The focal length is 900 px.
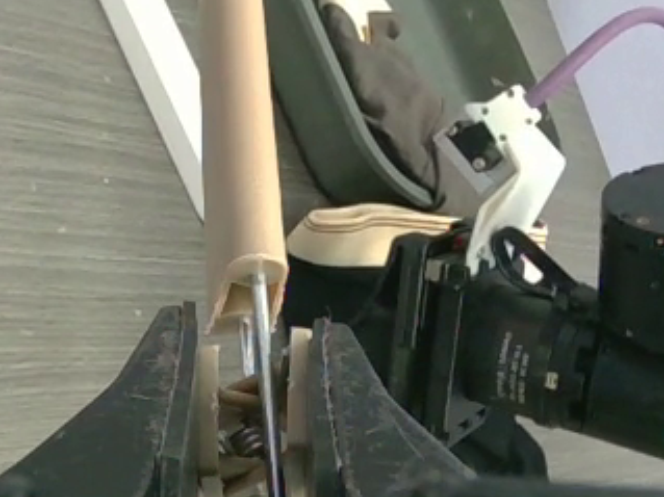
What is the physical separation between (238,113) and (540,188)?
269 millimetres

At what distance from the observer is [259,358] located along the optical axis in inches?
5.43

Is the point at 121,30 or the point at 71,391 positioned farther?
the point at 121,30

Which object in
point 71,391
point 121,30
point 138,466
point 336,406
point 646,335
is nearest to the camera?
point 138,466

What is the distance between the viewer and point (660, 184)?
35.0cm

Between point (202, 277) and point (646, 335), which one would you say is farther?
point (202, 277)

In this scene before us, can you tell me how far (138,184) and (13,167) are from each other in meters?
0.07

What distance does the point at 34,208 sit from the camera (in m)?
0.41

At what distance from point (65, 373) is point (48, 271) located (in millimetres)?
49

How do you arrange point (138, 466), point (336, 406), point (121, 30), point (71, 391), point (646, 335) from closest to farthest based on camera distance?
point (138, 466), point (336, 406), point (646, 335), point (71, 391), point (121, 30)

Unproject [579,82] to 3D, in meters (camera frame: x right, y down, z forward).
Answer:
(0.264, -0.180, 0.989)

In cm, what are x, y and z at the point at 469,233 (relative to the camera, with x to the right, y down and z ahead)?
(6.0, -0.7, 41.0)

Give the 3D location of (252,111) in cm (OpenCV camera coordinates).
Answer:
(-1.5, -2.5, 16.0)

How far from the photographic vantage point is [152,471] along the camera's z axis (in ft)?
0.27

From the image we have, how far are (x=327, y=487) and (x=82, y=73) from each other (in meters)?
0.42

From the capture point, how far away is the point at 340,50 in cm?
58.1

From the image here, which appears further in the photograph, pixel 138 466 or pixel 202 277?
pixel 202 277

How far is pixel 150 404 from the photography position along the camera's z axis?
100 mm

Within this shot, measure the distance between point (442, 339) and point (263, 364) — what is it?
0.894ft

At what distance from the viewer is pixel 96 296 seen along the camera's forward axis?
42.2cm

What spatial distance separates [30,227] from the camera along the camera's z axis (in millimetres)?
410

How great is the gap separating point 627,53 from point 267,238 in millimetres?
897

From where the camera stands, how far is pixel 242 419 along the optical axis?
5.25 inches
